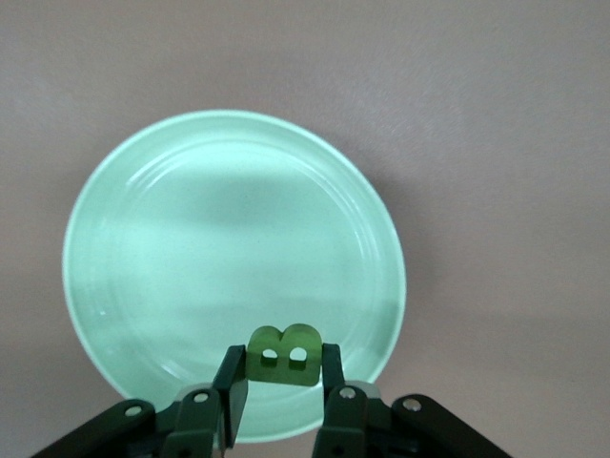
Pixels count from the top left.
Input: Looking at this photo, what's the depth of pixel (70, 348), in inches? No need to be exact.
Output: Pixel (70, 348) sits about 10 inches away.
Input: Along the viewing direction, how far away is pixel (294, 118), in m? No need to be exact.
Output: 0.21 metres.
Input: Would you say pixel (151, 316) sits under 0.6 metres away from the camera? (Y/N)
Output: Y
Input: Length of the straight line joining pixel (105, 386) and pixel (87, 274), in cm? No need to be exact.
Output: Straight line: 9 centimetres.
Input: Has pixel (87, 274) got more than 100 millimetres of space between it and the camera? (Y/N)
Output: Y
